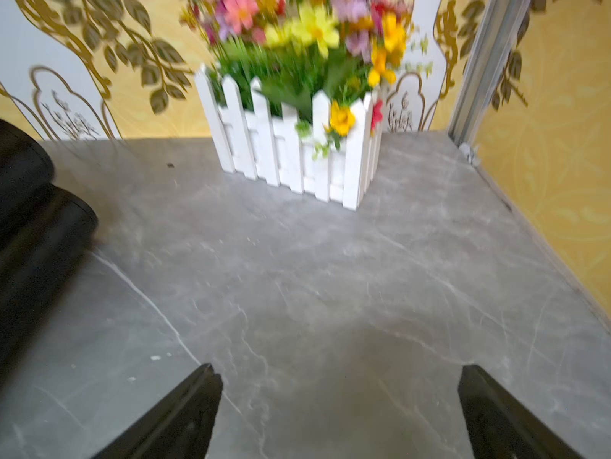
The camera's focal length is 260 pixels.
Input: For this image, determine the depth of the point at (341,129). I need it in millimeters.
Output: 246 millimeters
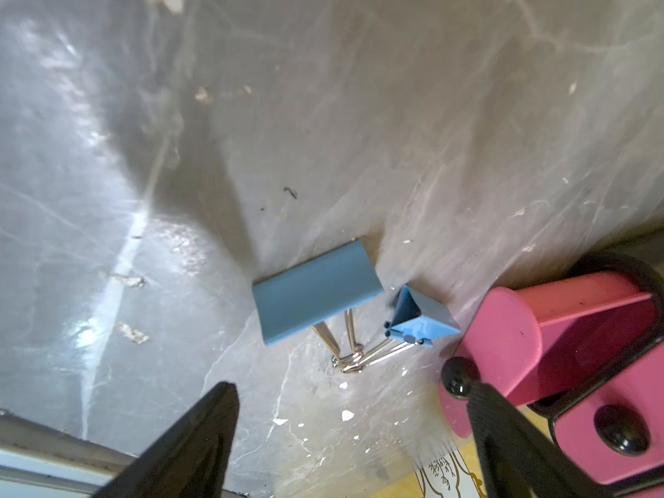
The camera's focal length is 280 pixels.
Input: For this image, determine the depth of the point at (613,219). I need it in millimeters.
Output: 193 millimeters
